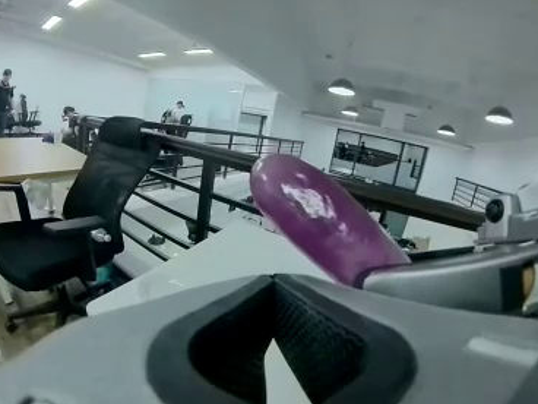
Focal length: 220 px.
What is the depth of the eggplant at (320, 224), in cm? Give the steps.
Physical size ≈ 4.4 cm
Edges: (298, 248), (348, 194)
Size in pixels = √((348 − 298)² + (248 − 194)²) = 74 px
Depth = focal length × physical size ÷ size in pixels = 220 × 4.4 ÷ 74 = 13.1 cm
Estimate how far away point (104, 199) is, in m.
0.988
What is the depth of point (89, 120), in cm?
152.8
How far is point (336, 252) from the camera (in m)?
0.115
